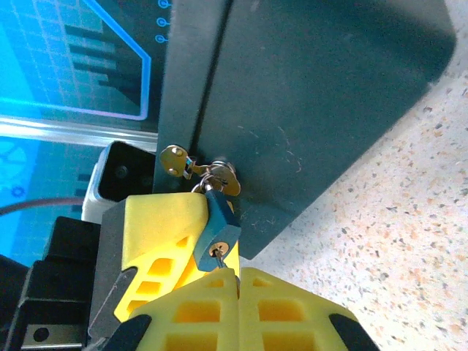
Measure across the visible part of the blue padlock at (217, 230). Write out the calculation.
Actual size ~ 1.4 cm
Endpoints: (205, 228), (239, 235)
Apparent size = sqrt((239 - 205)**2 + (235 - 228)**2) = 35 px
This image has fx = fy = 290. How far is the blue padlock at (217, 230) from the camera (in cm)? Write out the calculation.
Distance = focal length * actual size / apparent size = 290 * 1.4 / 35 = 11.6 cm
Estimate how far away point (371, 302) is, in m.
0.16
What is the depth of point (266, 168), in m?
0.12
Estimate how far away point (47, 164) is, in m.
0.74
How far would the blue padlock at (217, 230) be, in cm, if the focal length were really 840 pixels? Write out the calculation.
Distance = focal length * actual size / apparent size = 840 * 1.4 / 35 = 33.6 cm
